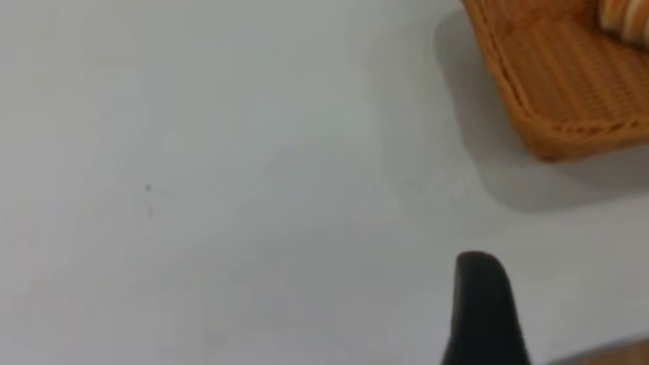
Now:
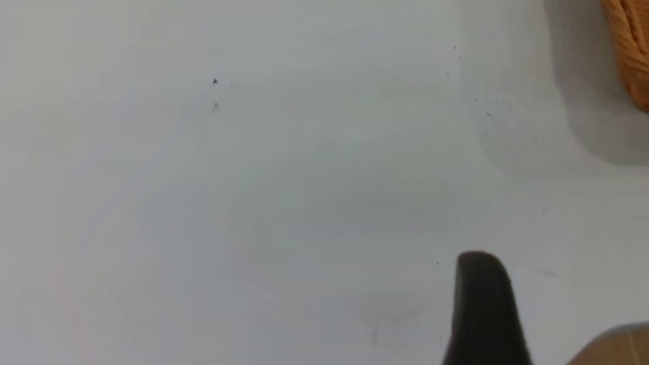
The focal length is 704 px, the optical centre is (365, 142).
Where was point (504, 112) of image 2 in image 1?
[423, 180]
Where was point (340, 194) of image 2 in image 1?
[283, 278]
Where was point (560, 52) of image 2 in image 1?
[465, 120]
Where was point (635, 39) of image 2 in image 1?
[521, 104]
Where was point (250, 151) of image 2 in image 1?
[192, 251]
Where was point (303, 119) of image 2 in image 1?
[239, 213]
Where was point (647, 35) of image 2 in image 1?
[536, 95]
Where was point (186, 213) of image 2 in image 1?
[136, 321]
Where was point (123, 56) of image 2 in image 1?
[59, 178]
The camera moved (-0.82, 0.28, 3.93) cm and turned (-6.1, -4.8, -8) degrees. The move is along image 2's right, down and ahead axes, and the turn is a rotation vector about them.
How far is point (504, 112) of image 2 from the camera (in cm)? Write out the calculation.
Match in image 1: (423, 180)
Lens distortion: small
Corrected for the turn = (423, 180) rotated by (6.1, 4.8, 8) degrees = (482, 117)
Disparity in x = 482 − 504 = -22 px
Pixels from centre = 482 − 365 = 117 px
Depth = (focal length × move right − pixels from centre × move ahead) ÷ disparity = (704 × (-0.82) − 117 × 3.93) ÷ (-22) = (-577.28 − 459.81) ÷ (-22) = -1037.09 ÷ (-22) = 47.1 cm
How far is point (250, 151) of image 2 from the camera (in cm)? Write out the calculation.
Match in image 1: (192, 251)
Lens distortion: small
Corrected for the turn = (192, 251) rotated by (6.1, 4.8, 8) degrees = (247, 154)
Disparity in x = 247 − 250 = -3 px, too small to triangulate
Estimated depth ≈ 47.2 cm
